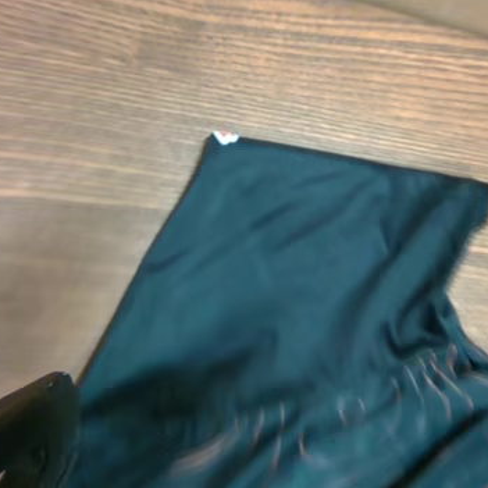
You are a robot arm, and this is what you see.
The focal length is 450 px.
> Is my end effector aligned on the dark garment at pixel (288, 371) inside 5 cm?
No.
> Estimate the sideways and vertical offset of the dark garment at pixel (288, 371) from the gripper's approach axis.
0.1 cm left, 10.6 cm down.
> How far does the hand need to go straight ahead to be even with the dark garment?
12.3 cm.
